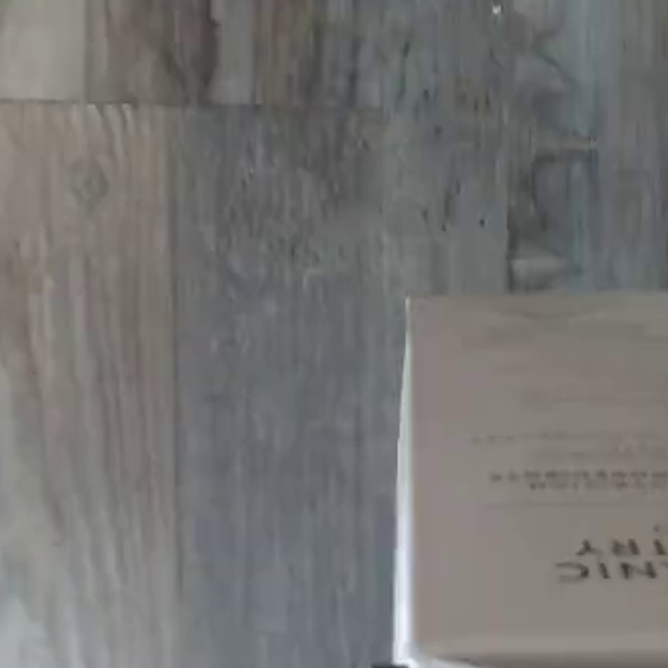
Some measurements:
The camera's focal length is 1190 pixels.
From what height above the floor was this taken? 50.4 centimeters.
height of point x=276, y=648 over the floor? 0.0 centimeters.
